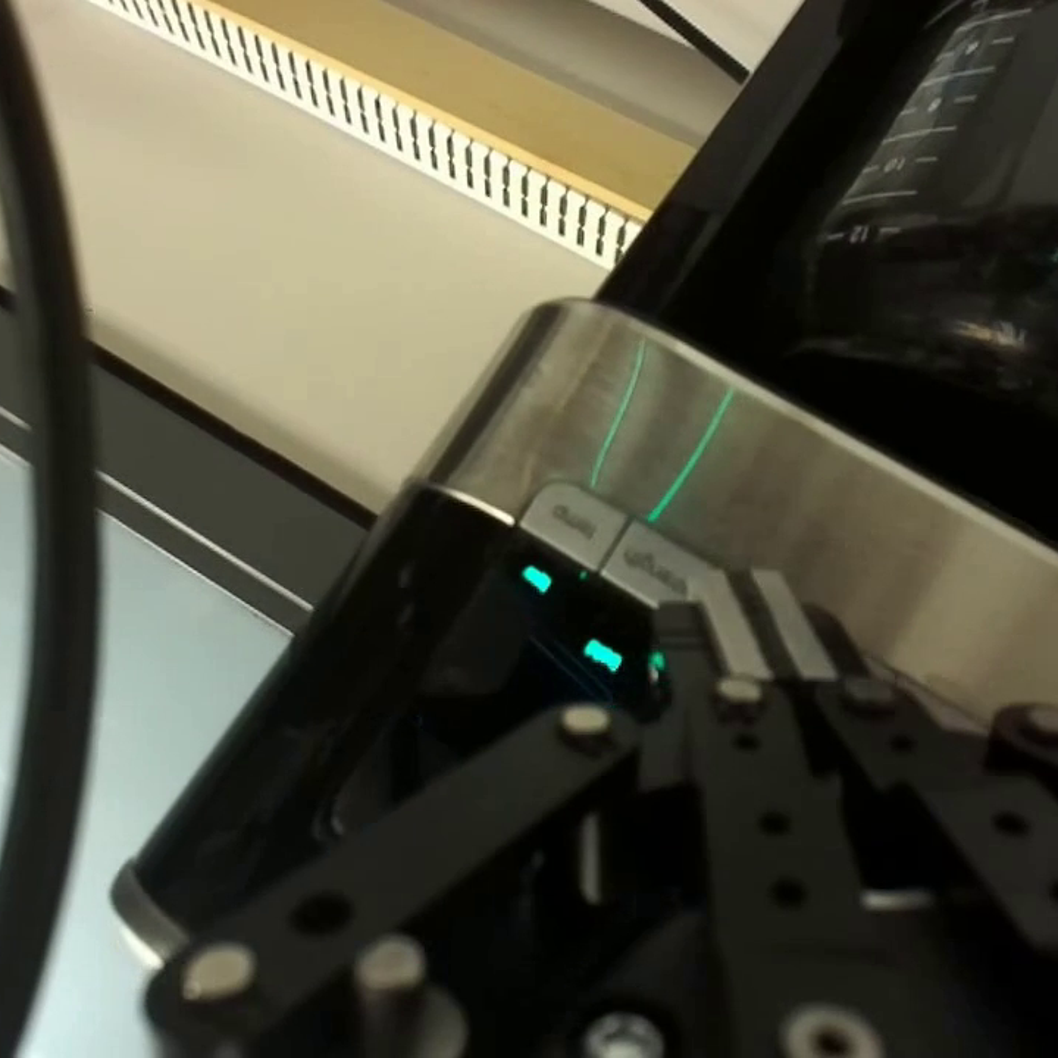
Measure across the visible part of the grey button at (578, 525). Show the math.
True size ≈ 1.6 cm
Edges: (534, 500), (612, 544)
Size in the image = √((612 − 534)² + (544 − 500)²) = 90 px
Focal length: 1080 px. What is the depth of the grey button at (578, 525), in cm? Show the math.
Depth = focal length × true size / size in the image = 1080 × 1.6 / 90 = 19.2 cm
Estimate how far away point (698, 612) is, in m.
0.160
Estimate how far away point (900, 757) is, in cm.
11.6
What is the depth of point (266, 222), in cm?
63.8
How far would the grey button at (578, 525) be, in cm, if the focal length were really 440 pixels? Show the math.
Depth = focal length × true size / size in the image = 440 × 1.6 / 90 = 7.8 cm
